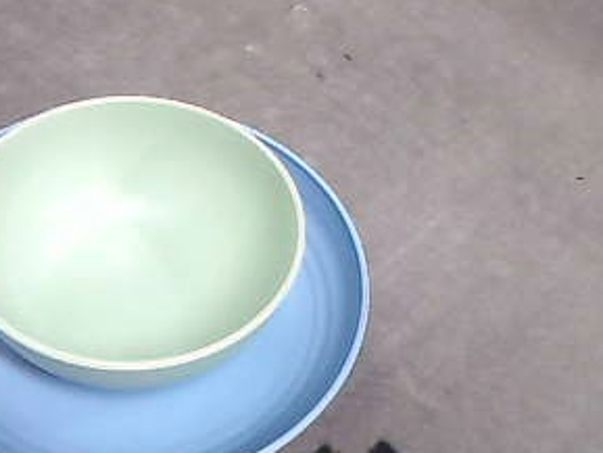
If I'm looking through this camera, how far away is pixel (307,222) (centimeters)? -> It's about 45.5cm away.
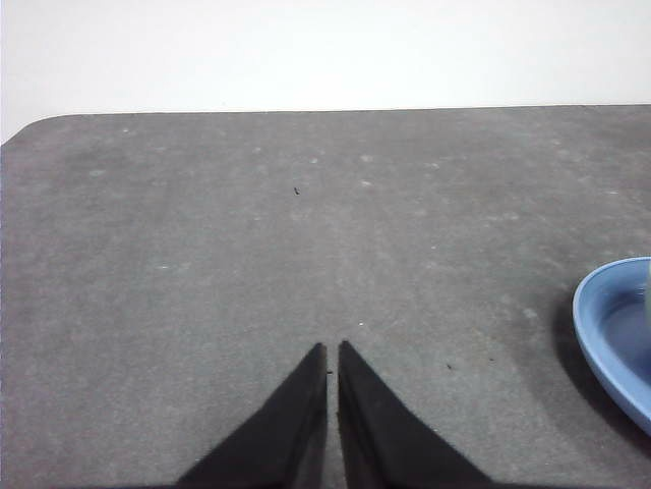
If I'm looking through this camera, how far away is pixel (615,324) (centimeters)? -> It's about 31.3cm away.
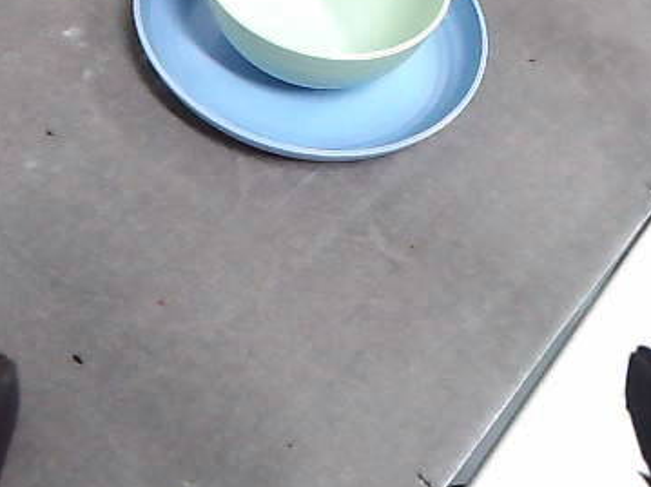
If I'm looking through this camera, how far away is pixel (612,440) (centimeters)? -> It's about 38.8cm away.
